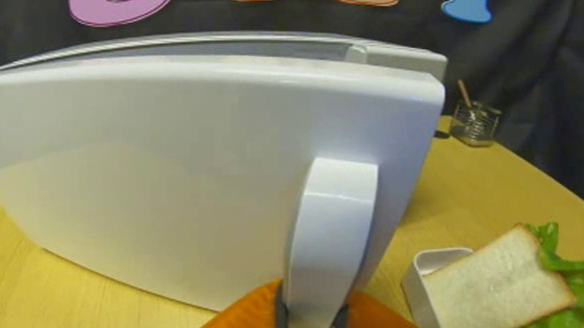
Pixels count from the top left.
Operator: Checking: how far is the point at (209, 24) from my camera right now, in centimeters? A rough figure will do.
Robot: 57 centimeters
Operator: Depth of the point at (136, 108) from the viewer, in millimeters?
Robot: 105 millimeters
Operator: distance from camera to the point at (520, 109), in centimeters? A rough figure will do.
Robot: 68 centimeters
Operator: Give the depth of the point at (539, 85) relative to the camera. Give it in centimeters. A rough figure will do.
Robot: 62 centimeters
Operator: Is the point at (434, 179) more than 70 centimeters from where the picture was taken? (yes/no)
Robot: no
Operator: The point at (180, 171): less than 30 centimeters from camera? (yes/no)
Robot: yes
